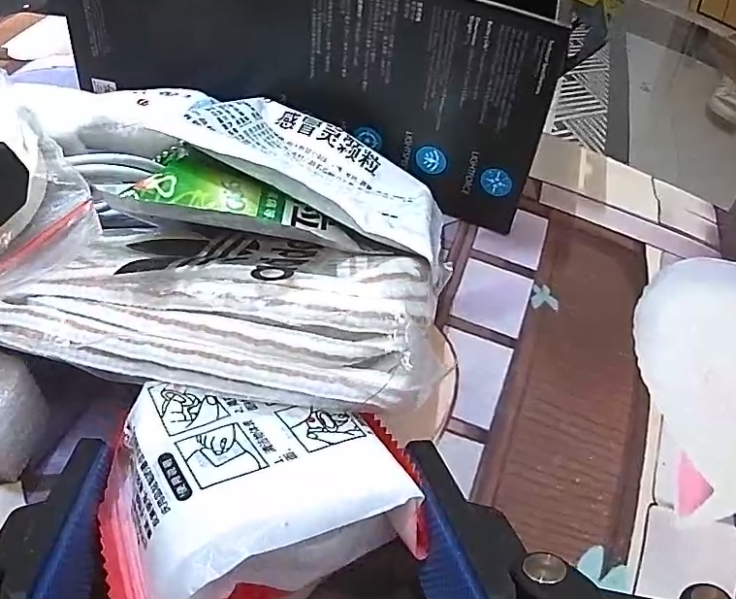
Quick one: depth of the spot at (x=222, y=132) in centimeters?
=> about 13.2 cm
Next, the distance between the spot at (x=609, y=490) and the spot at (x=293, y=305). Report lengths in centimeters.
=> about 9.2 cm
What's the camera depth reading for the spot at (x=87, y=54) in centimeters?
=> about 19.2 cm
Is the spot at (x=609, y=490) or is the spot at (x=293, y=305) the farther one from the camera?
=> the spot at (x=609, y=490)
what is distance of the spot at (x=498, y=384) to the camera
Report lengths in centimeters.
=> about 15.2 cm
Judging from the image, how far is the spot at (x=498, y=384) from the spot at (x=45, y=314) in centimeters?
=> about 11.1 cm
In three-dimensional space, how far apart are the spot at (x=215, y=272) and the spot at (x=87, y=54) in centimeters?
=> about 13.7 cm
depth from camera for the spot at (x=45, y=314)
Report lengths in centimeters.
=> about 11.0 cm
